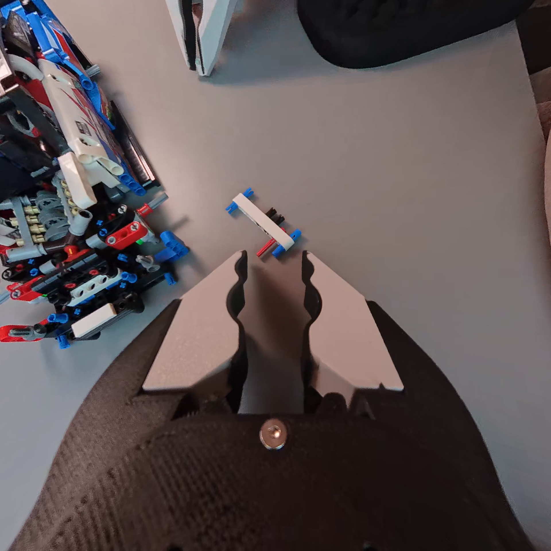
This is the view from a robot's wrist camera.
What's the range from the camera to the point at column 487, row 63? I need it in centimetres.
That's 17.8cm.
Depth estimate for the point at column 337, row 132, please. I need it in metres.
About 0.178m.
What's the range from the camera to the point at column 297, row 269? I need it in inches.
The point at column 297, row 269 sits about 6.1in away.
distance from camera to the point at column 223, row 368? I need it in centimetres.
6.8cm or so.
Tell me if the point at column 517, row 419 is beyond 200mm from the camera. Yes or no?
No.
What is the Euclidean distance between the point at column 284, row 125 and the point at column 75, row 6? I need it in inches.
I'd say 11.3in.
